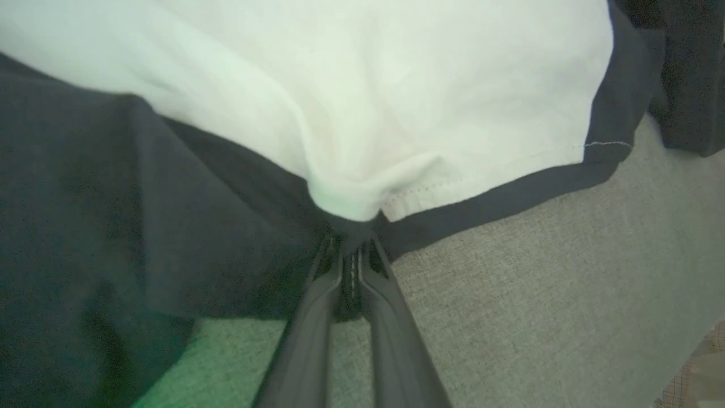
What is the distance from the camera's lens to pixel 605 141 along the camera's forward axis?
14.0 centimetres

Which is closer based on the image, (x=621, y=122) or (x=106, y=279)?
(x=106, y=279)

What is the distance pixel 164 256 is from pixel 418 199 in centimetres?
8.6

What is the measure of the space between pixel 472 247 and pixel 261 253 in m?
0.078

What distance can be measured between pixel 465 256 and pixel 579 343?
70 millimetres

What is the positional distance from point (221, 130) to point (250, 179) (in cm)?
1.8

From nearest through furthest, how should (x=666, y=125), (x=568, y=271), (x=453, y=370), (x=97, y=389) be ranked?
1. (x=97, y=389)
2. (x=453, y=370)
3. (x=568, y=271)
4. (x=666, y=125)

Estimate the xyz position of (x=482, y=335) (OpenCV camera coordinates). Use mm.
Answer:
(46, 53, 105)

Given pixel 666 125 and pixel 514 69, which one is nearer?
pixel 514 69

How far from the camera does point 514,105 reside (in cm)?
12.8

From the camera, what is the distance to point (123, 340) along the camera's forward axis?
2.86 inches

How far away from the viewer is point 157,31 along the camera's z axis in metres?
0.088

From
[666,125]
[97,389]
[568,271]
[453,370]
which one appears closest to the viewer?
[97,389]

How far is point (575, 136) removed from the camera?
136mm

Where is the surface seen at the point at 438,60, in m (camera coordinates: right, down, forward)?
(0.033, -0.057, 0.117)

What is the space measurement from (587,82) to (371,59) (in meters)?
0.120

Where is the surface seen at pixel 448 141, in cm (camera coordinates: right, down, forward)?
(3.7, -2.3, 11.6)

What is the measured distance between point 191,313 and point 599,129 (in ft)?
0.640

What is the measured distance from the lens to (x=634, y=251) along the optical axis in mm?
137

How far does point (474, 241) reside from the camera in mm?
111

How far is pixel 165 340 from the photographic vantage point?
7.6 centimetres

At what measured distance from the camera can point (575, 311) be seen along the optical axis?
120 mm

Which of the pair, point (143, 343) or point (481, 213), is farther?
point (481, 213)
